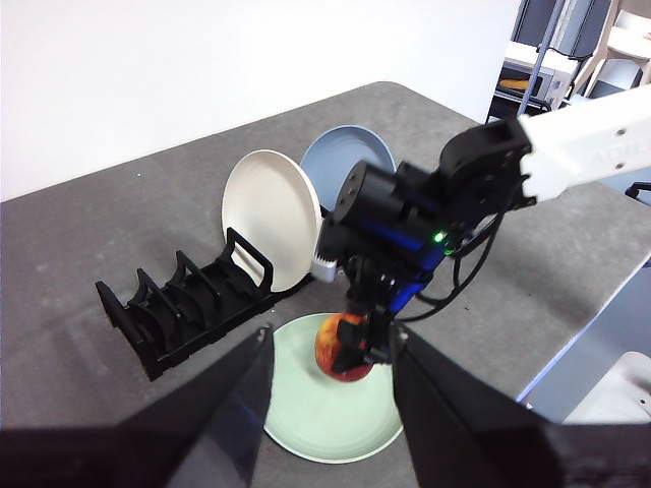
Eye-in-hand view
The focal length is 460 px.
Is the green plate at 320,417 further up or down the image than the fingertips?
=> In the image, the green plate at 320,417 appears further down.
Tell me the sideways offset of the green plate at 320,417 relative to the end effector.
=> My estimate is 0.6in left.
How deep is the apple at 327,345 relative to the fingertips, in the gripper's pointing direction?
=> About 13.3in, forward only.
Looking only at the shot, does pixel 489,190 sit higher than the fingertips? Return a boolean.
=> True.
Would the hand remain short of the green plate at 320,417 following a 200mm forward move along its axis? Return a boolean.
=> True
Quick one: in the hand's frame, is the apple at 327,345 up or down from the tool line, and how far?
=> Move 8.6in down.
